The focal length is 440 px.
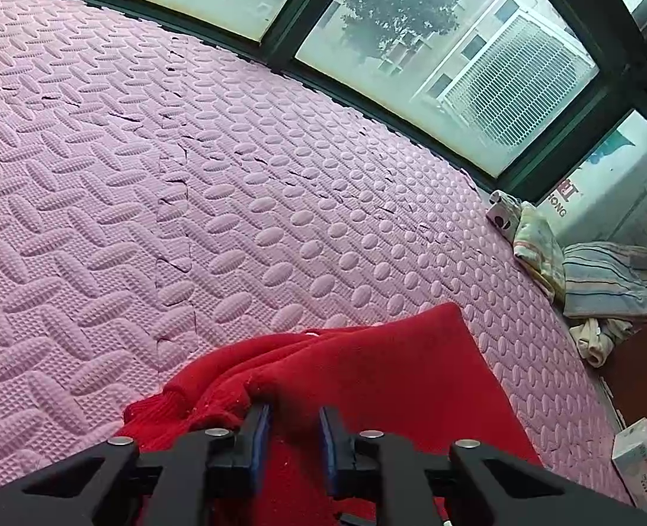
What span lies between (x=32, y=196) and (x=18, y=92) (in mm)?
132

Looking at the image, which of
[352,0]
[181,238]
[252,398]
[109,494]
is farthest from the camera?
[352,0]

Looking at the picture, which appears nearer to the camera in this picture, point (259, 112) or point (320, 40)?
point (259, 112)

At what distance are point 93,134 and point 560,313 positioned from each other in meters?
0.710

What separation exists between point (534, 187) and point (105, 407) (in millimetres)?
985

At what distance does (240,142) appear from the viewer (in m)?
0.400

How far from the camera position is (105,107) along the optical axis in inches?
12.63

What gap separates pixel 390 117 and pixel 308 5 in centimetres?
26.7

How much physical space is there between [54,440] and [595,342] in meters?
0.688

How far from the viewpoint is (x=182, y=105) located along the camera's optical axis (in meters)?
0.390

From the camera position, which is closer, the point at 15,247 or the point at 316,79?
the point at 15,247

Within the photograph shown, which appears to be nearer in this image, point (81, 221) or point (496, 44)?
point (81, 221)

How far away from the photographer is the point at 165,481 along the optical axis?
7.1 cm

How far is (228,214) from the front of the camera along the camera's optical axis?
0.314 m

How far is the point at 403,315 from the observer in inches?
14.21

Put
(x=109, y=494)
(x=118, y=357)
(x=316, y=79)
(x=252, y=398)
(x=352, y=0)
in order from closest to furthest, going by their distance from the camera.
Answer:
(x=109, y=494) < (x=252, y=398) < (x=118, y=357) < (x=352, y=0) < (x=316, y=79)

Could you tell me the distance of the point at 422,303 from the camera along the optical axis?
1.279 ft

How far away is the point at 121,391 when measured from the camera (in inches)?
7.02

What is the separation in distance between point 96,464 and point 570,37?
965 mm

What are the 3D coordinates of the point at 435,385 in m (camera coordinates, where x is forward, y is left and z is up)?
(0.212, -0.057, -0.061)

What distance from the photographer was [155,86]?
0.387 meters

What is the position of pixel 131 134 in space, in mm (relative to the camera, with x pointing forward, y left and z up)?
(316, 149, 105)

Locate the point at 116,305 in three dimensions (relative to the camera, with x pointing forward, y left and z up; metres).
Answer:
(0.208, 0.106, -0.020)
